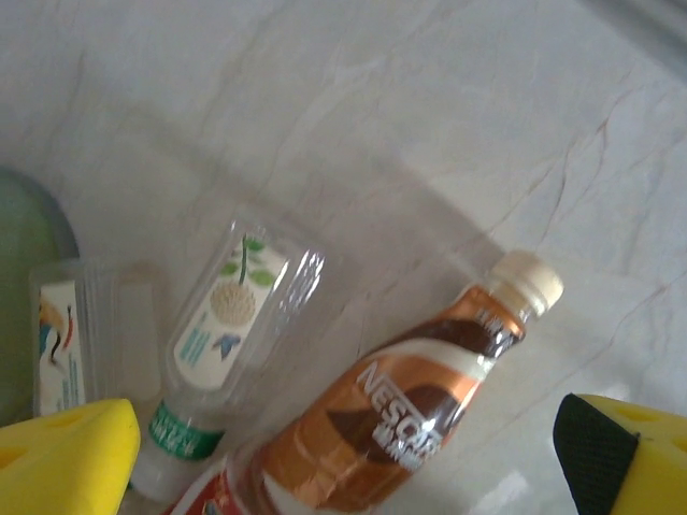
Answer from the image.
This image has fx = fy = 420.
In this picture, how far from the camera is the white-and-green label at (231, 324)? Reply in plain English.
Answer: The depth of the white-and-green label at (231, 324) is 20.2 cm.
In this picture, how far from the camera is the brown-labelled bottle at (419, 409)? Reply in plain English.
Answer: The depth of the brown-labelled bottle at (419, 409) is 18.3 cm.
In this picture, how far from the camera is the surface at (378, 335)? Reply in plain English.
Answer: The depth of the surface at (378, 335) is 24.2 cm.
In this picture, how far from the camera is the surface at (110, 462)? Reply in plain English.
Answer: The depth of the surface at (110, 462) is 8.3 cm.
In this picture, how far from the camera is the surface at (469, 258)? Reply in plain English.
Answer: The depth of the surface at (469, 258) is 23.3 cm.
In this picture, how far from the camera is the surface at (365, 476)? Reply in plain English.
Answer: The depth of the surface at (365, 476) is 18.0 cm.
